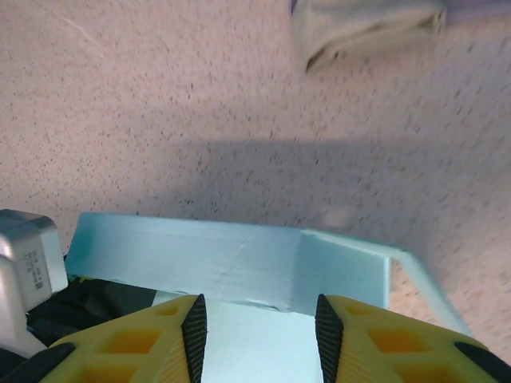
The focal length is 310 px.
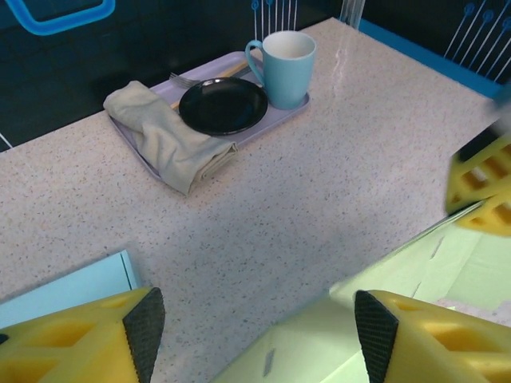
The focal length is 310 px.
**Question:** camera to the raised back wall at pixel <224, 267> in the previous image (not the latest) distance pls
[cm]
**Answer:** Approximately 15.4cm.

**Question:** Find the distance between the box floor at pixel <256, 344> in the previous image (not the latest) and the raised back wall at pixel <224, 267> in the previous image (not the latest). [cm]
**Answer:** Approximately 12.6cm.

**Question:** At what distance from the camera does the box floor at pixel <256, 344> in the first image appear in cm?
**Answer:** Approximately 24.7cm.

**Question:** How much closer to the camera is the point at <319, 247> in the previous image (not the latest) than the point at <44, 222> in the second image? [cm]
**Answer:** 27.2cm.

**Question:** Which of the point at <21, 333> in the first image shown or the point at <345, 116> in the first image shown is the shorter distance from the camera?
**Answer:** The point at <21, 333> in the first image shown.

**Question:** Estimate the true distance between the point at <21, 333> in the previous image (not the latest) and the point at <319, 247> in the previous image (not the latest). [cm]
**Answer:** Approximately 14.6cm.

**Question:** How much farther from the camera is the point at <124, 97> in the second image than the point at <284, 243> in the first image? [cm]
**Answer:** 36.0cm.

